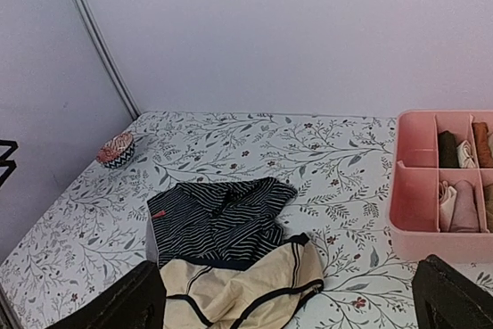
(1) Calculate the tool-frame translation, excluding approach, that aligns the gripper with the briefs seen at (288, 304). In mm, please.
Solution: right by 3mm / down by 243mm
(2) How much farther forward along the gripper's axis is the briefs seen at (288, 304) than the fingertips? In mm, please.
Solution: 134mm
